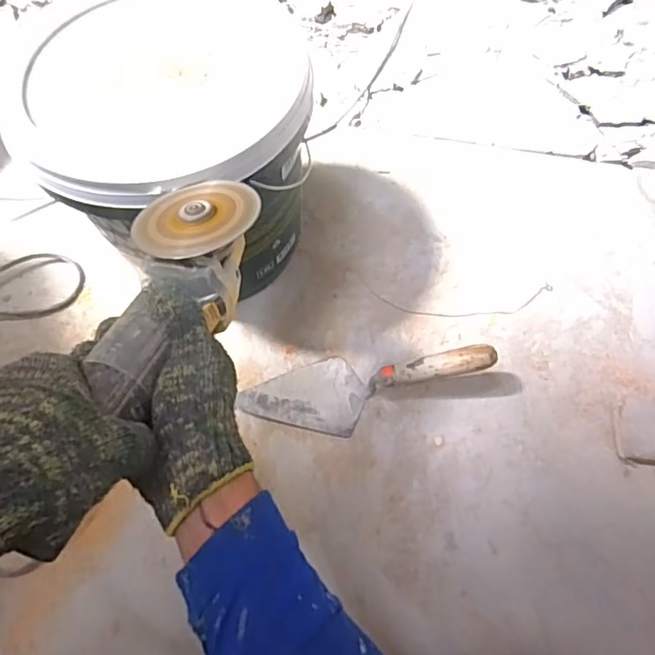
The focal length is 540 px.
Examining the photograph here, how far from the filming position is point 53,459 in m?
0.290

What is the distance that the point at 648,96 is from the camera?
2.940 feet

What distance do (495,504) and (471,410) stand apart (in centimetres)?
10.8

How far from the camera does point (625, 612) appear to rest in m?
0.644

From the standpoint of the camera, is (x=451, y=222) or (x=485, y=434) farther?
(x=451, y=222)

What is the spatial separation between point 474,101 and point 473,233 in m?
0.293

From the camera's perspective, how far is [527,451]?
696 millimetres

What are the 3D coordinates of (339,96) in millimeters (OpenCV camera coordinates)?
(25, -442, 959)

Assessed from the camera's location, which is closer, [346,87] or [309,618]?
[309,618]

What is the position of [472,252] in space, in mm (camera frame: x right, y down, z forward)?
(222, -118, 796)

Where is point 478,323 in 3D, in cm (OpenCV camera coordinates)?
(21.4, -1.2, 75.6)

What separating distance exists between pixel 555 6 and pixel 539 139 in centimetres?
37.6

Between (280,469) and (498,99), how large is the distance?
725 millimetres

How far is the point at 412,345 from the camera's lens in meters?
0.747

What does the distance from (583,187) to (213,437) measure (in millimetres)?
738

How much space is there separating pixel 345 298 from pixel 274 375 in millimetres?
146

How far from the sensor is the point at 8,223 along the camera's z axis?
0.842 meters

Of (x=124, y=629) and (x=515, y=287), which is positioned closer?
(x=124, y=629)

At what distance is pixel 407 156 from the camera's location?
0.872 metres

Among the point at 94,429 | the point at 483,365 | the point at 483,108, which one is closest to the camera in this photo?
the point at 94,429

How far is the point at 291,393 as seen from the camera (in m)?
0.718

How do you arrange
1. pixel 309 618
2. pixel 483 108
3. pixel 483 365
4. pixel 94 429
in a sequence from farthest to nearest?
pixel 483 108
pixel 483 365
pixel 309 618
pixel 94 429

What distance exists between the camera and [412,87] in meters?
0.925
